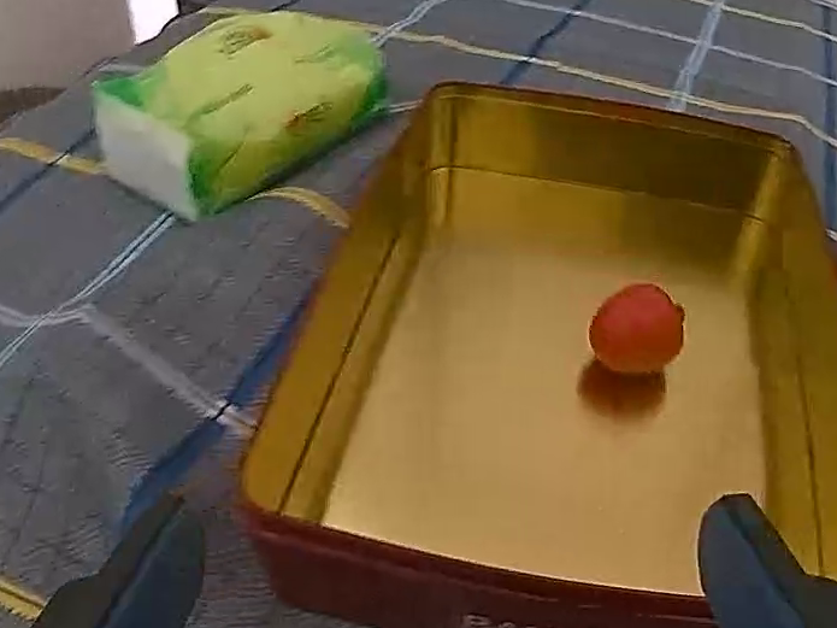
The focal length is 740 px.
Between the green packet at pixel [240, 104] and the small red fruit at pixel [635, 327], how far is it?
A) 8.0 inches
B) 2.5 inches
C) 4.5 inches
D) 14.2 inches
A
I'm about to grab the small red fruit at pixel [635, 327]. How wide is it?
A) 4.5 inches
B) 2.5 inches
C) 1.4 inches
C
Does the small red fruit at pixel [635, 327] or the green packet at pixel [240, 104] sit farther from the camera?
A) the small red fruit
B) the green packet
B
